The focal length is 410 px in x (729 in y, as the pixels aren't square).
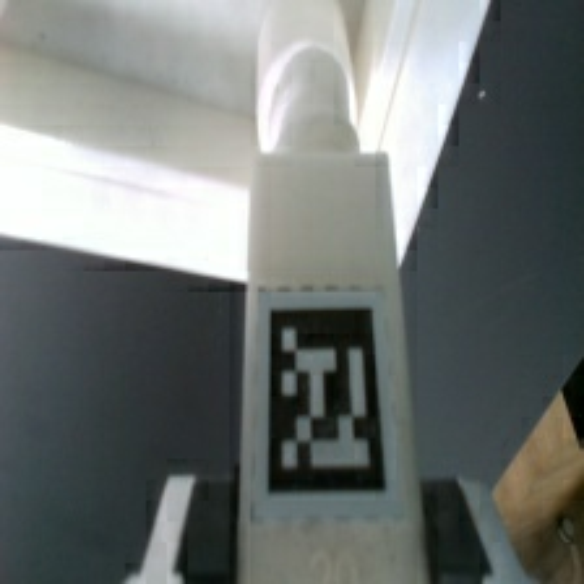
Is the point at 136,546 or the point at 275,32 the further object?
the point at 136,546

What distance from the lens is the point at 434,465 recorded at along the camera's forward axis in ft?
0.949

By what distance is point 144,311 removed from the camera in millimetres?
206

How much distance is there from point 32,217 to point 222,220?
0.213ft

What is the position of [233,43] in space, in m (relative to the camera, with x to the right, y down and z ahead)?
(-0.022, -0.049, 0.147)

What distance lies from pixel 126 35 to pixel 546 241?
197 millimetres

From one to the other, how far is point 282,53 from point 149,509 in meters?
0.229

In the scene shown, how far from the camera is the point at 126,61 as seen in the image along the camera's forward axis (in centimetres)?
14.8

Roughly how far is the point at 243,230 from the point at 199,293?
0.201ft

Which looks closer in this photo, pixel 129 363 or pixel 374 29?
pixel 374 29

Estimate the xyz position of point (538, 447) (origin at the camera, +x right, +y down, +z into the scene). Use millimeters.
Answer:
(1045, 388, 1784)

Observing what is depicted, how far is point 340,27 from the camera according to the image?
13.6cm

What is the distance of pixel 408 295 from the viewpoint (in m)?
0.215

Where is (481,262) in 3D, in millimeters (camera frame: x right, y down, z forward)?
(93, -7, 208)

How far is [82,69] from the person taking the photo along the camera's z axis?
148 mm

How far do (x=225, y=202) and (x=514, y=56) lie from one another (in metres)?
0.116

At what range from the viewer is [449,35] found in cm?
12.4

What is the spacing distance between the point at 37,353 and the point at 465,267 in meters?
0.221

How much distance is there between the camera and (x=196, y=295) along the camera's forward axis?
0.668ft

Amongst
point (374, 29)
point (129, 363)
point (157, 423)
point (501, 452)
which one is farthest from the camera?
point (501, 452)

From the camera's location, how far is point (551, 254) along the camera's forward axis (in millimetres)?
210

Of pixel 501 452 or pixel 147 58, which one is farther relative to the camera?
pixel 501 452

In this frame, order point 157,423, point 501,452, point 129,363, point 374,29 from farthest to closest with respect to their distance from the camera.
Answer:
point 501,452, point 157,423, point 129,363, point 374,29
